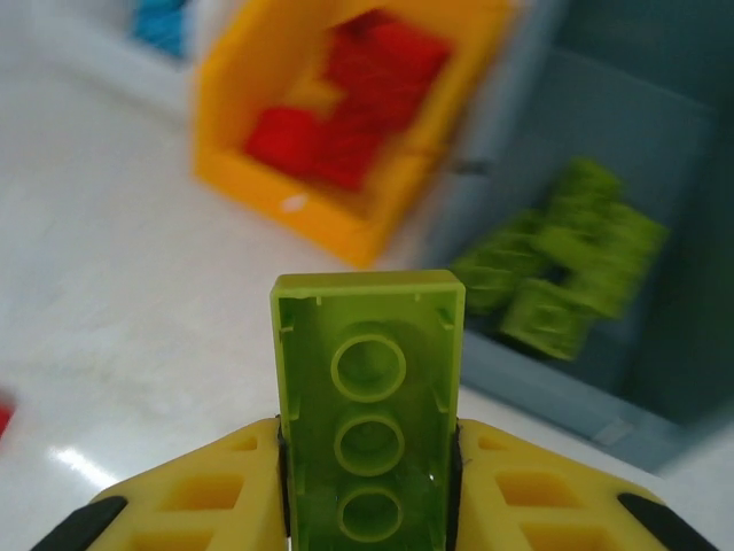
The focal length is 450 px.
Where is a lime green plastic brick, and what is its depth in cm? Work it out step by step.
Position in the image: (368, 343)
Edge pixels: (281, 410), (455, 410)
Apparent size = 455 − 281 = 174 px
Physical size ≈ 3.0 cm
Distance from the camera = focal length × physical size / apparent size = 450 × 3.0 / 174 = 7.8 cm
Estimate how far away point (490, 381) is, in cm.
22.1
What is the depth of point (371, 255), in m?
0.244
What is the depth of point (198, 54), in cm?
24.2
